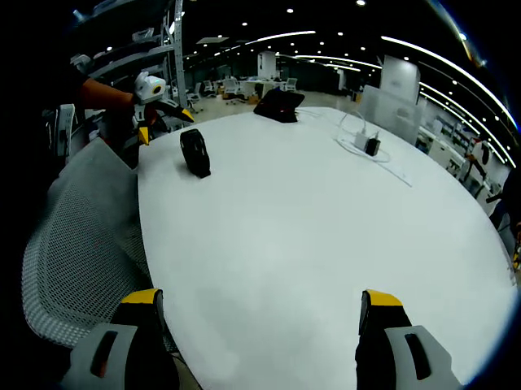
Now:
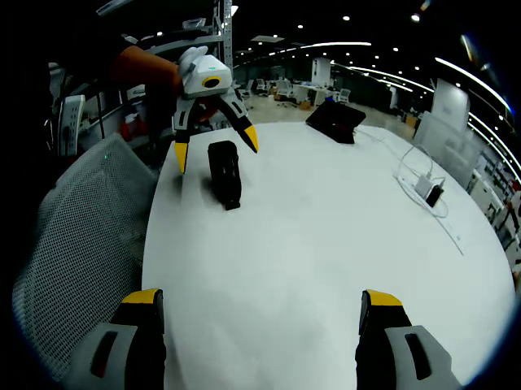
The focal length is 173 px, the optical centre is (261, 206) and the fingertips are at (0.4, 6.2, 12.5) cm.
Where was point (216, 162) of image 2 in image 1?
[188, 144]
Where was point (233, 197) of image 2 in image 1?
[204, 168]
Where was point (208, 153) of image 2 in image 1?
[181, 139]
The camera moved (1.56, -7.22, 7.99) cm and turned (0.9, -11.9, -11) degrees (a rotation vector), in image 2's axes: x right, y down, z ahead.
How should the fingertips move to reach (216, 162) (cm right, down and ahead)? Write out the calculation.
Match in image 1: (188, 144)
Lens distortion: too large to triangulate
Estimated depth ≈ 26.9 cm
Right of the camera ≈ -7.4 cm
Down from the camera ≈ -7.2 cm
Offset = (right, down, depth) - fingertips = (-7.4, -7.2, 26.9) - (0.4, 6.2, 12.5) = (-7.8, -13.4, 14.4) cm
Between the fingers? no
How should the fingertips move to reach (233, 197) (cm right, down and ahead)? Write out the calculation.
Match in image 1: (204, 168)
Lens distortion: too large to triangulate
Estimated depth ≈ 27.5 cm
Right of the camera = (x - centre x) · depth / focal length = (233 - 261) · 27.5 / 173 = -4.5 cm
Down from the camera = (y - centre y) · depth / focal length = (197 - 206) · 27.5 / 173 = -1.4 cm
Offset = (right, down, depth) - fingertips = (-4.5, -1.4, 27.5) - (0.4, 6.2, 12.5) = (-4.9, -7.6, 15.0) cm
Between the fingers? no
